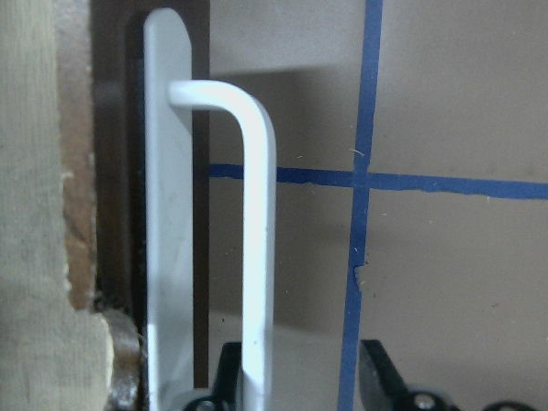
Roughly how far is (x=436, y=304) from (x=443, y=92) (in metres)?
0.127

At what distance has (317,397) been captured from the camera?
0.943 feet

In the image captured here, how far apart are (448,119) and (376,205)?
0.065 m

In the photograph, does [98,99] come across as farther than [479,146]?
No

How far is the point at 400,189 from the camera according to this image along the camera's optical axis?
0.258m

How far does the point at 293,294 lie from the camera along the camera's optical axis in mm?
285

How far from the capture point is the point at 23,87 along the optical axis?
0.181 meters

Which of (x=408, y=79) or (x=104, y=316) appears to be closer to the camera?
(x=104, y=316)

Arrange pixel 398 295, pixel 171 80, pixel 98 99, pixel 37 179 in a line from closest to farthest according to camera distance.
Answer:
1. pixel 98 99
2. pixel 171 80
3. pixel 37 179
4. pixel 398 295

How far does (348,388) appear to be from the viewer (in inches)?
11.02

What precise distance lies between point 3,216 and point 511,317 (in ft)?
0.895

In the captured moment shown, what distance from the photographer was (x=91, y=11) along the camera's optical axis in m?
0.108

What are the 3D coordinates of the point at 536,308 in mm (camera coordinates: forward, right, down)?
(242, 151, 59)

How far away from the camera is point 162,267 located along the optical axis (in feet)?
0.441

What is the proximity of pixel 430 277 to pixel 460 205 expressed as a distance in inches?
1.84

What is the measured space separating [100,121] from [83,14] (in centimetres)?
2.7

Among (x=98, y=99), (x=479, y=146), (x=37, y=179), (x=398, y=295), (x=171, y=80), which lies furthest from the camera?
(x=398, y=295)

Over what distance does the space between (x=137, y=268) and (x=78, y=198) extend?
0.028 m

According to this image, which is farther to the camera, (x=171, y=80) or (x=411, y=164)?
(x=411, y=164)

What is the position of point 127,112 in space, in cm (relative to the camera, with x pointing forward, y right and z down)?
(12.1, -4.2, -2.7)

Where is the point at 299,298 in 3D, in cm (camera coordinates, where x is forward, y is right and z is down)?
(28.4, 1.7, 6.3)

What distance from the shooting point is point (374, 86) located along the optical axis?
0.256 meters

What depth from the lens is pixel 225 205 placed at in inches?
11.56
